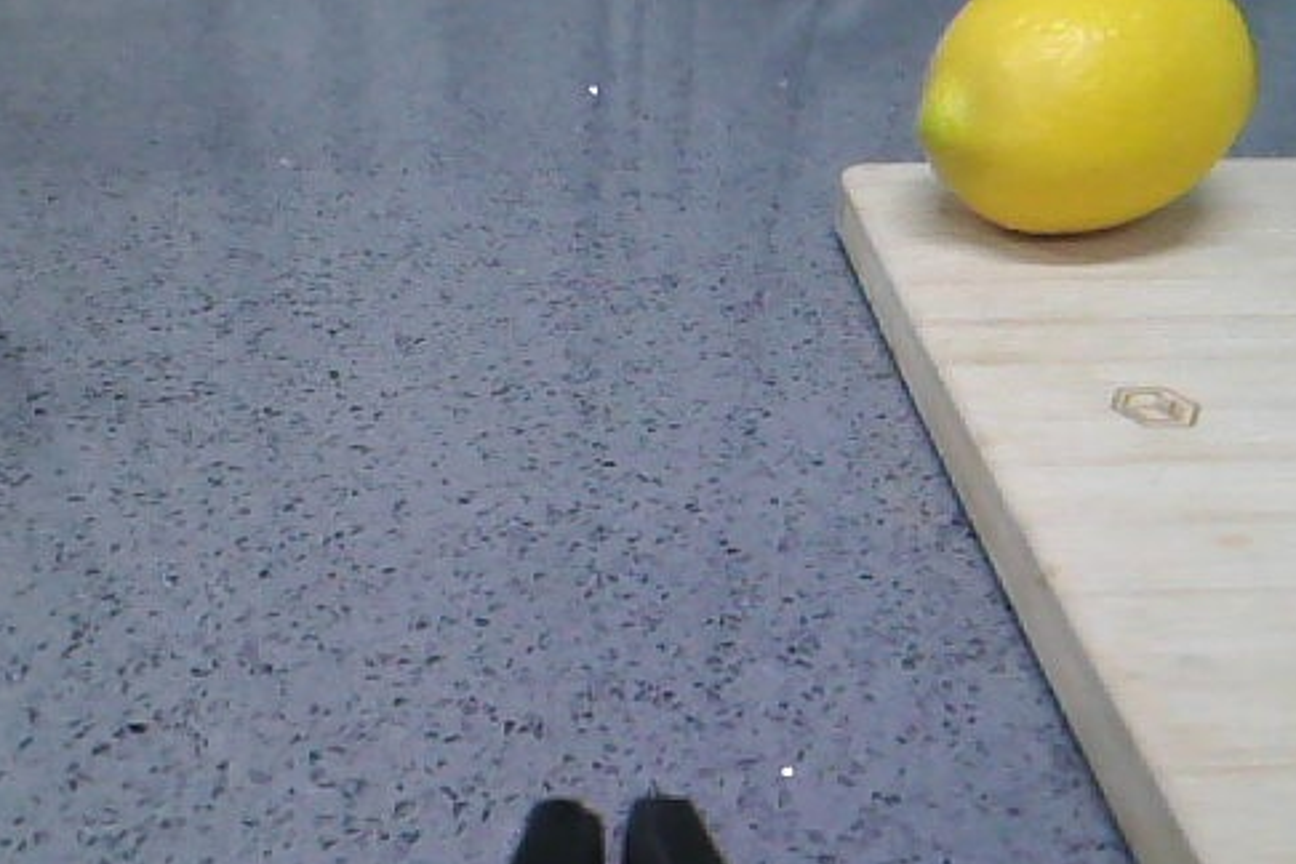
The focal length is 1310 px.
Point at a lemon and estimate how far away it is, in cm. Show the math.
Pixel: (1089, 86)
Edges: (921, 107), (1256, 79)
Apparent span = √((1256 − 921)² + (107 − 79)²) = 336 px
Real span ≈ 7.8 cm
Depth = focal length × real span / apparent span = 1310 × 7.8 / 336 = 30.4 cm
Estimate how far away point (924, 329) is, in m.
0.298
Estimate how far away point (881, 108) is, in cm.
47.8
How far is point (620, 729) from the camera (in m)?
0.219
